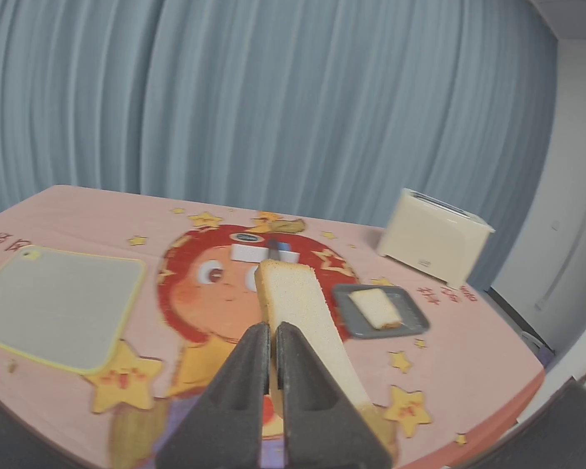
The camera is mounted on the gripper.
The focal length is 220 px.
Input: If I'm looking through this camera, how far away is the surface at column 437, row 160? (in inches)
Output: about 46.0 inches
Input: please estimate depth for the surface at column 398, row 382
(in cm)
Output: about 23.0 centimeters
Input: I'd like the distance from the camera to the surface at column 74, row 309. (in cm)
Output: about 18.2 centimeters
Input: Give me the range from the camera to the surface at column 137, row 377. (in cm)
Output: about 16.0 centimeters
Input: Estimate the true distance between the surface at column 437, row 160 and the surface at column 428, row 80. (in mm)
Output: about 473 millimeters
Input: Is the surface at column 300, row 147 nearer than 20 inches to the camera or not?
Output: no
